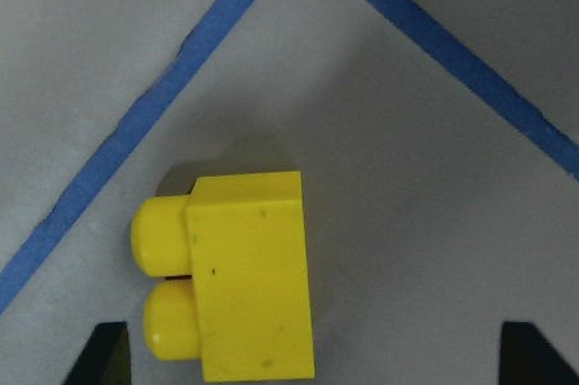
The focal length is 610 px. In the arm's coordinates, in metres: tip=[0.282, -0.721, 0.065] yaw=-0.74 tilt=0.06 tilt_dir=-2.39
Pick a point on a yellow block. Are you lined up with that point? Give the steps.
Yellow block: at (244, 261)
Where the gripper would land: (312, 279)
Gap right in the image ≈ -0.021 m
Gap up in the image ≈ 0.007 m
Image right, in the arm's axes = (cos(yaw), sin(yaw)) = (cos(-0.74), sin(-0.74)) = (0.738, -0.674)
Image up, in the arm's axes = (-sin(yaw), cos(yaw)) = (0.674, 0.738)
Move = gap right · image right + gap up · image up = -0.021 · (0.738, -0.674) + 0.007 · (0.674, 0.738) = (-0.011, 0.019) m
Target = tip + move = (0.282, -0.721) + (-0.011, 0.019) = (0.271, -0.702) m
Length of the move = √((-0.011)² + 0.019²) = 0.022 m
Lined up (within 0.02 m)? 0.022 ≥ 0.02, so no
